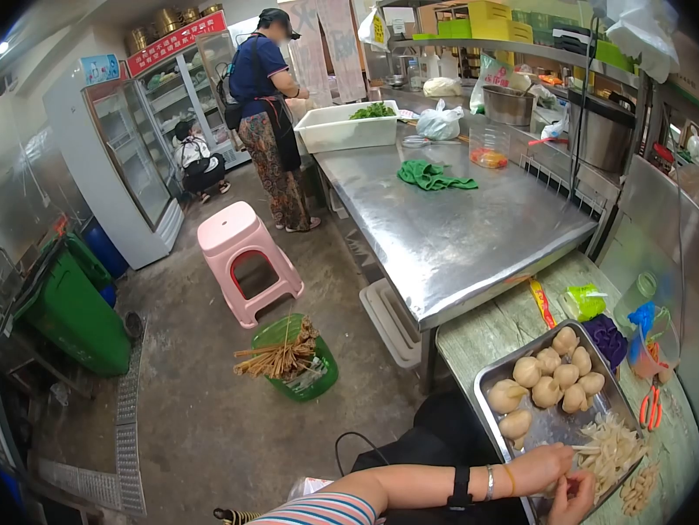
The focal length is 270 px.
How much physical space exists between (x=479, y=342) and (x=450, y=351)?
0.066 metres

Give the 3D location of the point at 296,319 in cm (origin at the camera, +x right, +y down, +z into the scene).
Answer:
(-19.0, 20.6, 94.1)

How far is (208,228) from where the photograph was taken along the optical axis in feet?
3.617

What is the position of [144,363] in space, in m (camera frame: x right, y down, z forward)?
(-1.193, 0.592, 1.145)

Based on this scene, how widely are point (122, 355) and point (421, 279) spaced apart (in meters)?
1.776

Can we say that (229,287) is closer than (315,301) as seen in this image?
Yes

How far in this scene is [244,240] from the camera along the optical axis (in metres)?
1.068

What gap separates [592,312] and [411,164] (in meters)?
0.626

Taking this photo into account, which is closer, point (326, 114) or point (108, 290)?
point (326, 114)

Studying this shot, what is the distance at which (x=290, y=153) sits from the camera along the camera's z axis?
1325 mm

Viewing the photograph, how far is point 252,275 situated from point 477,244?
4.641ft

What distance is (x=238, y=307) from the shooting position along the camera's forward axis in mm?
1197

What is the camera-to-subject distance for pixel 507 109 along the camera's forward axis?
0.647 m

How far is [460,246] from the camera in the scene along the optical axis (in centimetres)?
51.1

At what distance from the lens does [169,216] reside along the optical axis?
190.2 cm

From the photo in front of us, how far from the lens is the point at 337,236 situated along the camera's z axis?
156.3 cm

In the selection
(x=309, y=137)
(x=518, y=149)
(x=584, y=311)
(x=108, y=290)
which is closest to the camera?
(x=584, y=311)

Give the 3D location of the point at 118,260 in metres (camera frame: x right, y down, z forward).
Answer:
(-2.039, -0.013, 1.715)

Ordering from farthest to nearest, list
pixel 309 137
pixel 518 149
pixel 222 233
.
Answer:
pixel 222 233
pixel 309 137
pixel 518 149

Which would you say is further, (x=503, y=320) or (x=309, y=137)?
(x=309, y=137)

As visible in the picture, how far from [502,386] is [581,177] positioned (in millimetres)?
579

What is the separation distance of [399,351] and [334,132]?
31.84 inches

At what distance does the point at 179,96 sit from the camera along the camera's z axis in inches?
80.70
